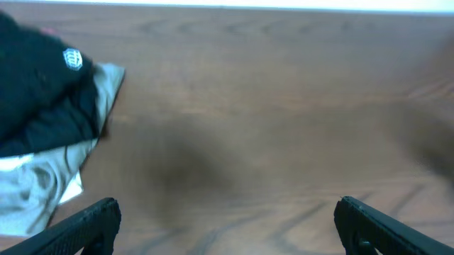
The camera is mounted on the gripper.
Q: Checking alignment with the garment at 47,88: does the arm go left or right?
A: left
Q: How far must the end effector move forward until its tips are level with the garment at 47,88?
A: about 190 mm
